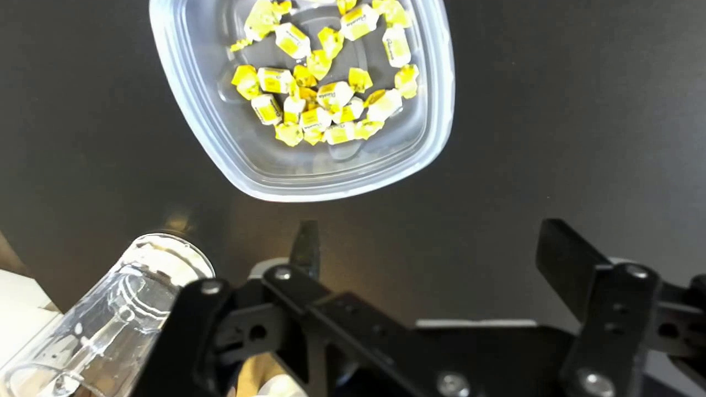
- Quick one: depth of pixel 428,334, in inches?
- Roughly 3.6 in from the viewpoint.
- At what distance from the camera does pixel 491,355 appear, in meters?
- About 0.087 m.
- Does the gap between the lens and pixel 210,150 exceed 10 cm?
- Yep
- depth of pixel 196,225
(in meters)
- Roughly 0.393 m from the viewpoint.
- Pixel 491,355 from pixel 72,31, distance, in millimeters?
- The distance is about 374 mm.
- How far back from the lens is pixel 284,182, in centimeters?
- It's 29.9 cm away.
